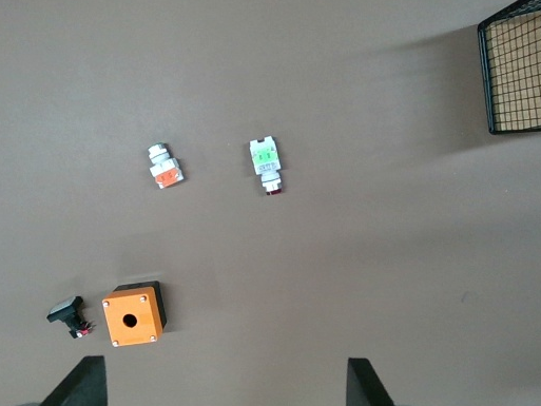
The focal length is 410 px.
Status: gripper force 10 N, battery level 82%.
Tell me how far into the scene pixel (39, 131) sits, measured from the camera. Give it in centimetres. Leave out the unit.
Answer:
61.8
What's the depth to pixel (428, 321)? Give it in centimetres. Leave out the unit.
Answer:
66.6
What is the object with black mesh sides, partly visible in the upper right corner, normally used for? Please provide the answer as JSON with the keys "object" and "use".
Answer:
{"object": "wire basket", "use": "holding and storing items"}
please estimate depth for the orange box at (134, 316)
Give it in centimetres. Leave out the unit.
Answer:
60.7
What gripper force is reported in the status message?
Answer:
The reported gripper force is 10 N.
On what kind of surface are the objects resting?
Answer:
A plain, smooth grey surface
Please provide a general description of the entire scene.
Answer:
Several small components lie scattered on a plain grey surface: two white parts, one with an orange section and one with a green section, and a black part beside an orange and black box with a round hole. Part of a black wire basket is visible in the upper right corner, and two dark gripper fingers extend into view at the bottom edge.
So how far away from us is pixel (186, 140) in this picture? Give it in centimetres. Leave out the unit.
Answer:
62.3
